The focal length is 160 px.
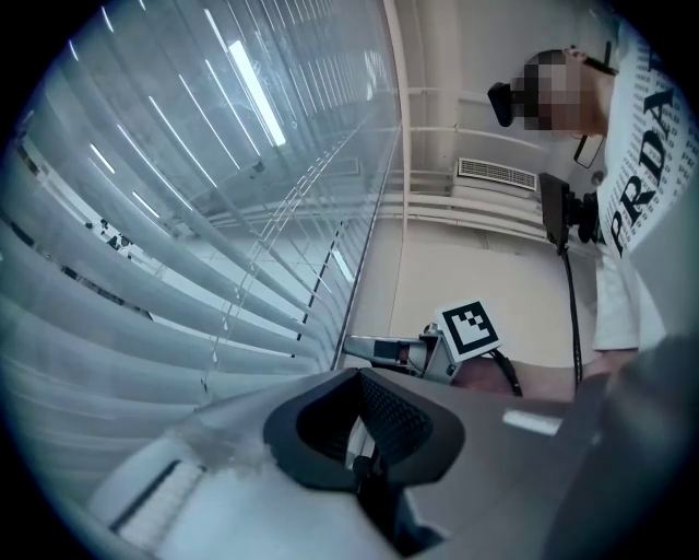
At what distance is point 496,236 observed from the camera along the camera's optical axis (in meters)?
1.84

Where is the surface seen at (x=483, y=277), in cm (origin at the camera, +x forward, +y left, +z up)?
(158.2, -147.9, 3.8)

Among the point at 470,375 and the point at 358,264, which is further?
the point at 358,264

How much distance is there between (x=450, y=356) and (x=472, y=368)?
3.7 cm

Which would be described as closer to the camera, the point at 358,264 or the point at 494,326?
the point at 494,326

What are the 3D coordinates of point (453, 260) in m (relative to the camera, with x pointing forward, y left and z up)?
(1.737, -1.177, 0.230)

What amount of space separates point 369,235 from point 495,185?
79.04 inches

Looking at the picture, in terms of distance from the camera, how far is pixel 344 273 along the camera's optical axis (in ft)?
0.82

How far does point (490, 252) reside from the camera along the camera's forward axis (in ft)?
5.70

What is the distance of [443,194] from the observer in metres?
1.85

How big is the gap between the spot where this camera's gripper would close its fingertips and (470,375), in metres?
0.14

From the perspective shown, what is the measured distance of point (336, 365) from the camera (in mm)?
219

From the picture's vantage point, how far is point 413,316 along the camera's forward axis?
57.99 inches

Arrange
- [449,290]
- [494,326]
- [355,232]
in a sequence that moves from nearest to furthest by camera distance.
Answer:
[494,326] < [355,232] < [449,290]

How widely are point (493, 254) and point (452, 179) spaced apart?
1057 millimetres

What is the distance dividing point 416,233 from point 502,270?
118.0 cm

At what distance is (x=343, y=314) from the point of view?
24.2 centimetres

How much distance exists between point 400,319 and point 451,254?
3.460ft

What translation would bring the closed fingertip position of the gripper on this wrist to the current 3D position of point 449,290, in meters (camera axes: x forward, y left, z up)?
(1.451, -0.993, -0.048)

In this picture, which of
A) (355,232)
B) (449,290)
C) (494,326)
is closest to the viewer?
(494,326)

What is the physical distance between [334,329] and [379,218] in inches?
11.70

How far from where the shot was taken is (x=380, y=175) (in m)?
0.38

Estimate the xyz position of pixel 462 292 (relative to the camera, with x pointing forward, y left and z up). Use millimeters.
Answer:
(1529, -1143, -125)

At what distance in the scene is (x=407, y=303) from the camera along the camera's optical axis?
5.059 feet

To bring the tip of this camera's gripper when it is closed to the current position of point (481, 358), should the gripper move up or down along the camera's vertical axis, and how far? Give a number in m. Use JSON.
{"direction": "down", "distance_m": 0.034}

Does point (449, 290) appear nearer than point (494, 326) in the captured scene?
No
